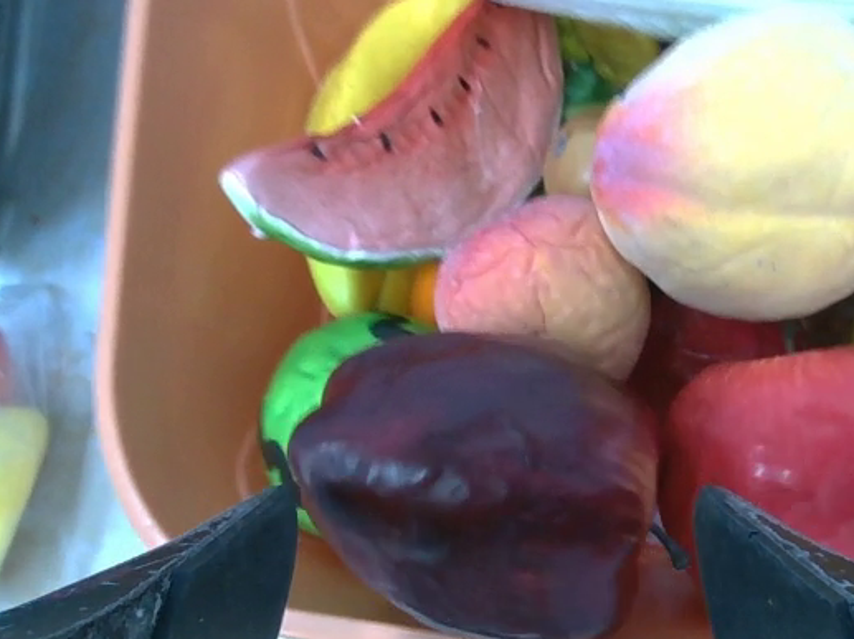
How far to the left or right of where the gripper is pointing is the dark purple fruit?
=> left 0.4 cm
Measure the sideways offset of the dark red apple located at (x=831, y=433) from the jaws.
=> right 7.7 cm
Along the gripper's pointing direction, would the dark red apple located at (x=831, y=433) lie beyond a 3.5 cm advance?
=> no
